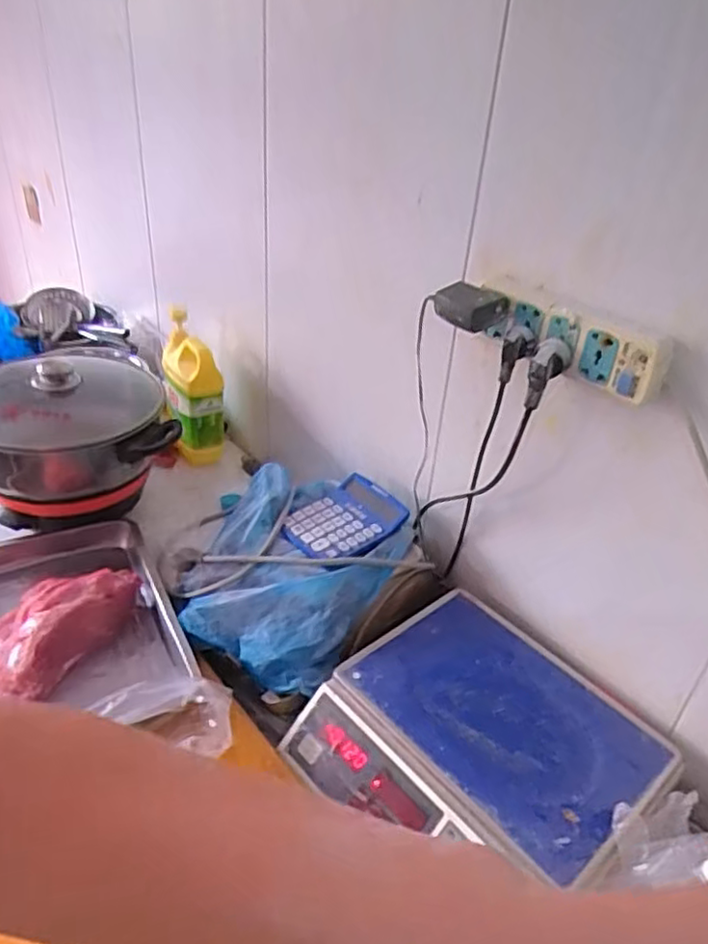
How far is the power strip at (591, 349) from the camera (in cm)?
67.9
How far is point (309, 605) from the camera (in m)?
0.825
